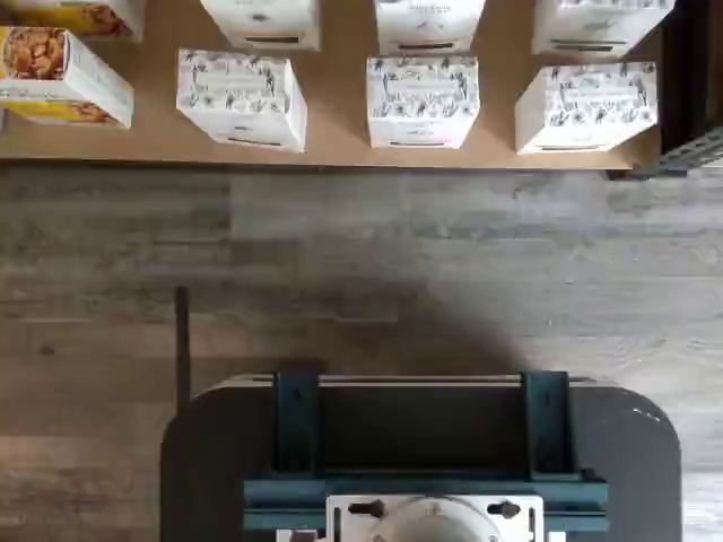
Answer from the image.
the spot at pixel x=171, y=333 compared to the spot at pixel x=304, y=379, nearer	The spot at pixel x=304, y=379.
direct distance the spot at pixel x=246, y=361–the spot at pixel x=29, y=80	0.462 meters.
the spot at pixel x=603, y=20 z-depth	0.841 meters.
